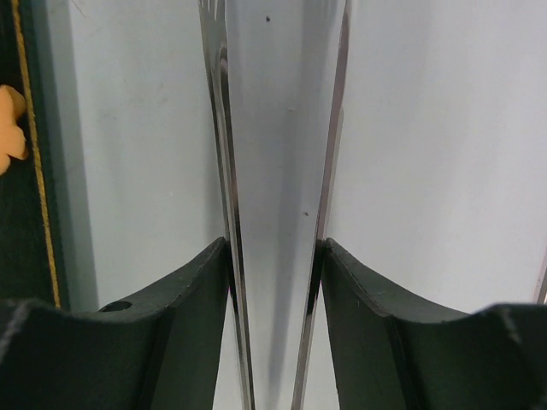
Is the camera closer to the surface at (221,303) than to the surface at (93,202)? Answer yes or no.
Yes.
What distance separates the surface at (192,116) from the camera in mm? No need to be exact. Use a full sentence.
From the lens, the surface at (192,116) is about 146 mm away.
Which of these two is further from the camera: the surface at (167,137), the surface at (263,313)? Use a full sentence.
For the surface at (167,137) versus the surface at (263,313), the deeper object is the surface at (263,313).
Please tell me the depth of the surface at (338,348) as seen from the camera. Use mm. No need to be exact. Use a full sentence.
The camera's distance to the surface at (338,348) comes out to 109 mm.
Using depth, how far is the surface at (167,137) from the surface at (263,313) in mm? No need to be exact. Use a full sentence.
The real-world distance between the surface at (167,137) and the surface at (263,313) is approximately 101 mm.
